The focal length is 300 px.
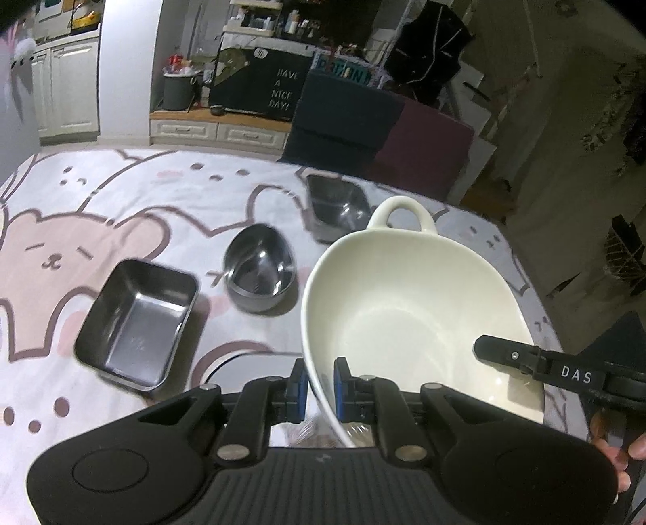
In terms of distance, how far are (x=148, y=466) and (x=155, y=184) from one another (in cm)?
50.9

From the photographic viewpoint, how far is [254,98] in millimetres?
1703

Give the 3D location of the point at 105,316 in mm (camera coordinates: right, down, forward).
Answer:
(-233, 23, 263)

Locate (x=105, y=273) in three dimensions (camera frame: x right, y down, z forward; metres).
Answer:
(-0.277, -0.028, 0.313)

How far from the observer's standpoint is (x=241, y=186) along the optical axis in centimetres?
48.8

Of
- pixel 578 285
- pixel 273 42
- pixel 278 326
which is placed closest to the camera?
pixel 278 326

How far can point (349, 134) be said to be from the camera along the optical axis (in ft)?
3.607

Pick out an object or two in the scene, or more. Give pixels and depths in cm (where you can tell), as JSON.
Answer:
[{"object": "loop handle", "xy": [400, 214]}, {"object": "oval steel bowl", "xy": [261, 279], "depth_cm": 38.5}, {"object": "big white bowl", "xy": [412, 307], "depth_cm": 20.8}, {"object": "table", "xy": [121, 194], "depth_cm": 39.9}]

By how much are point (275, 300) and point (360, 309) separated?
0.164 meters

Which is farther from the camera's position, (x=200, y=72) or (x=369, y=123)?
(x=200, y=72)

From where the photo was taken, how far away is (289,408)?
0.095m

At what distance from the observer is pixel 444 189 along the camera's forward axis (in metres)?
2.197

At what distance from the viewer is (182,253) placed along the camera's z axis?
371 millimetres

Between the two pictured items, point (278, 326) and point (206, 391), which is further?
point (278, 326)

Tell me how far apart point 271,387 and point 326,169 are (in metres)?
1.272

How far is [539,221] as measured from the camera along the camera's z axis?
228.6 centimetres

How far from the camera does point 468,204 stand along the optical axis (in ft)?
8.239

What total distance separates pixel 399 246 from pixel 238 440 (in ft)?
0.539
